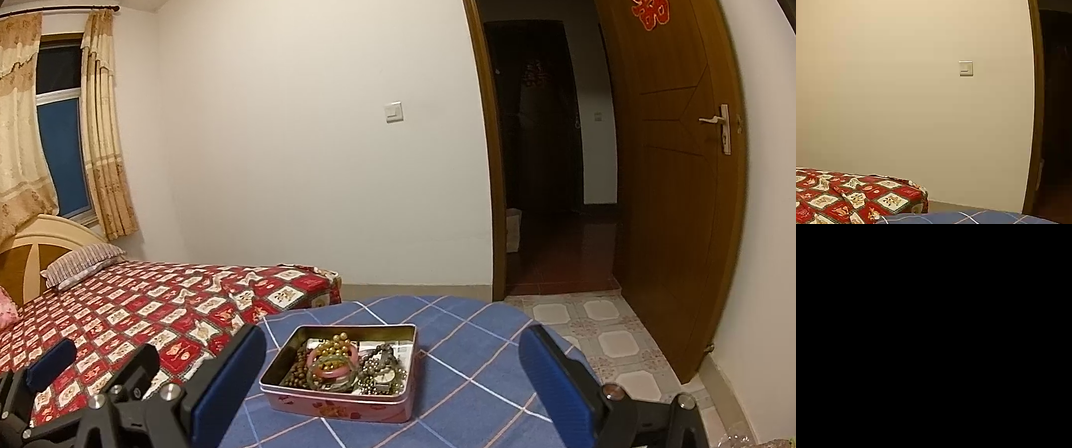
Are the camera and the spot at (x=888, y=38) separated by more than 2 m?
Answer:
No.
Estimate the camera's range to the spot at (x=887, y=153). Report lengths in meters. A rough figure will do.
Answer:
1.7 m.
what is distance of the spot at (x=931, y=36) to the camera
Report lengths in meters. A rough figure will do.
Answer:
1.6 m.
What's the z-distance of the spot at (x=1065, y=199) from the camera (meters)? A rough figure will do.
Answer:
2.0 m.
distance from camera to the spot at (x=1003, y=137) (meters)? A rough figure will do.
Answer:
1.5 m.
